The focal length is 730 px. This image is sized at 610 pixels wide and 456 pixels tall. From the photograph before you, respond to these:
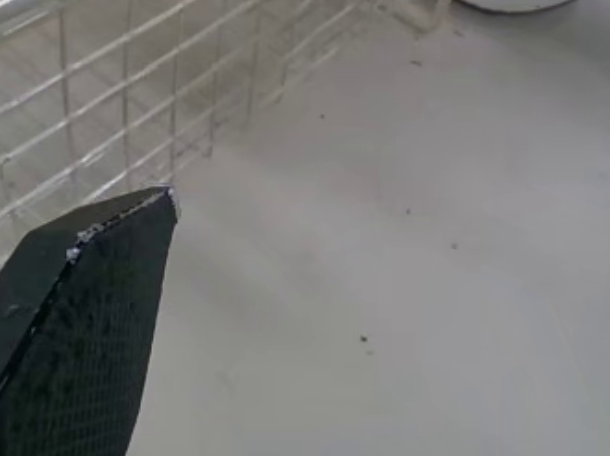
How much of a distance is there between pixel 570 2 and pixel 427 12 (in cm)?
6.8

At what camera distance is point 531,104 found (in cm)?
25.9

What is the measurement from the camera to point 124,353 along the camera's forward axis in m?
0.08

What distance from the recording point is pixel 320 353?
0.640ft

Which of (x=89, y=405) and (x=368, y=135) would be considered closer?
(x=89, y=405)

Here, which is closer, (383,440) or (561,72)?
(383,440)

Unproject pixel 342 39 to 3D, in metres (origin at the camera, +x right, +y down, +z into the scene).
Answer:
(0.014, -0.068, 0.261)

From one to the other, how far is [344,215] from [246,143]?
3.9 centimetres

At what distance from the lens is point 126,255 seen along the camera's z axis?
84mm

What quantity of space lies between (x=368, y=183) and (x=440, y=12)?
0.294ft

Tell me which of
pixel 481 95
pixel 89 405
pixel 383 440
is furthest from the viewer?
pixel 481 95

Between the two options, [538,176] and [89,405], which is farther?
[538,176]

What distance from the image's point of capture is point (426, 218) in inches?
8.81

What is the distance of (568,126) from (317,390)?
0.446ft

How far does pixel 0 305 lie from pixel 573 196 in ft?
0.67

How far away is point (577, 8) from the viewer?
29.3 cm

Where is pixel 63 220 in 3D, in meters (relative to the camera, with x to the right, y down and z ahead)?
(-0.026, -0.001, 0.082)

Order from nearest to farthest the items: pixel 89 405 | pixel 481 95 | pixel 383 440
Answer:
pixel 89 405 → pixel 383 440 → pixel 481 95

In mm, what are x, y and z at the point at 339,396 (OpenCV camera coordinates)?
(9, 42, 190)

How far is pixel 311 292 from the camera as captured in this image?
0.20 m

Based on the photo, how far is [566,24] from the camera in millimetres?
286

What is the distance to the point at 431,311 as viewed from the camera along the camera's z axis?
20.6cm
